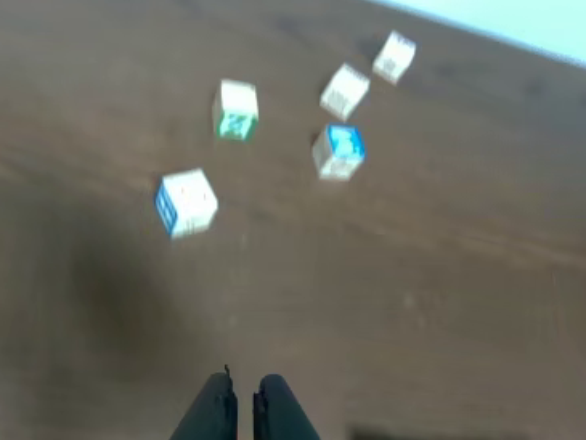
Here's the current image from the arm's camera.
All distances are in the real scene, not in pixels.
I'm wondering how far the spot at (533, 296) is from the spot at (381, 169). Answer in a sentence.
The spot at (381, 169) and the spot at (533, 296) sit about 17.0 cm from each other.
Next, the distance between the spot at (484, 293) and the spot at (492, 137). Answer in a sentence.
The distance of the spot at (484, 293) from the spot at (492, 137) is about 20.1 cm.
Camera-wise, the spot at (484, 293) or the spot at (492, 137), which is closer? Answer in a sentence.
In the depth comparison of the spot at (484, 293) and the spot at (492, 137), the closer one is the spot at (484, 293).
